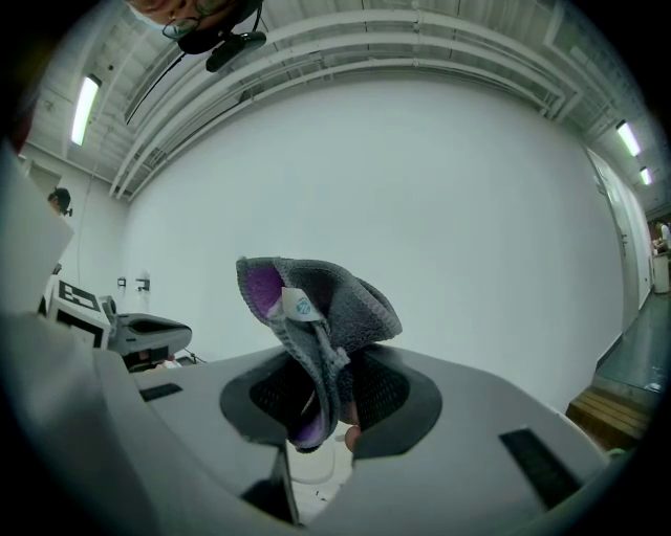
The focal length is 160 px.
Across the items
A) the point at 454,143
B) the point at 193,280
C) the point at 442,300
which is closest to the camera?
the point at 442,300

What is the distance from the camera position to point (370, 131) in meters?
0.662

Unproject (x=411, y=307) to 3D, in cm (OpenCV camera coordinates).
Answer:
(25.7, 14.9, 50.1)

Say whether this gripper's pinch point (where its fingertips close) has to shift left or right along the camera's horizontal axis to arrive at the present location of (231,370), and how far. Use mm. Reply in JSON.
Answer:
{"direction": "left", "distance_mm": 41}

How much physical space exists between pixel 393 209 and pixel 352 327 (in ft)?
1.896

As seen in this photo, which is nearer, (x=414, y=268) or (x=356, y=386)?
(x=356, y=386)

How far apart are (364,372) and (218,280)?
83.3cm

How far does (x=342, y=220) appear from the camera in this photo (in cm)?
59.9

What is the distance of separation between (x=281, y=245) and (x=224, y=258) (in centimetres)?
32.7

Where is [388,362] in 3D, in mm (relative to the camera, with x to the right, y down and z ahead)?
(26, 50, 70)

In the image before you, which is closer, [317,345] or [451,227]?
[317,345]

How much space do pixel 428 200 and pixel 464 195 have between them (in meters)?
0.180

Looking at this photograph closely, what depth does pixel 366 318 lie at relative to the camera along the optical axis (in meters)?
0.086

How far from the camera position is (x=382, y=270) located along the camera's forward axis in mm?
541

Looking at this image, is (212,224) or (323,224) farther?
(212,224)

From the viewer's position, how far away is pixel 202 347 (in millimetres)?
633

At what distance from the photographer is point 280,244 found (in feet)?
2.073

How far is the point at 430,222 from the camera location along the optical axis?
21.04 inches

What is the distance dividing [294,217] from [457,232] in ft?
2.153

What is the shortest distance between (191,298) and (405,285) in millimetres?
1072

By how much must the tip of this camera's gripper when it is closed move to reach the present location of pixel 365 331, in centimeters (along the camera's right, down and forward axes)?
(2.4, -1.3, -1.9)

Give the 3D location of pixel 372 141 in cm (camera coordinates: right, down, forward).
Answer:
(17.6, -59.3, 64.7)

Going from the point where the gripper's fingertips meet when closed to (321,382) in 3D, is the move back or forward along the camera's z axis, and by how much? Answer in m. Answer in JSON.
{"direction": "back", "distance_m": 0.026}

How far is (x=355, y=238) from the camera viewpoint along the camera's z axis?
1.894ft

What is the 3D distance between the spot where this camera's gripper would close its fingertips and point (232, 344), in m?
0.755

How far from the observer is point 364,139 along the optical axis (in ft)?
2.156

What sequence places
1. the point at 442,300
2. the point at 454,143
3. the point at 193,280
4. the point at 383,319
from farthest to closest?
the point at 193,280, the point at 454,143, the point at 442,300, the point at 383,319
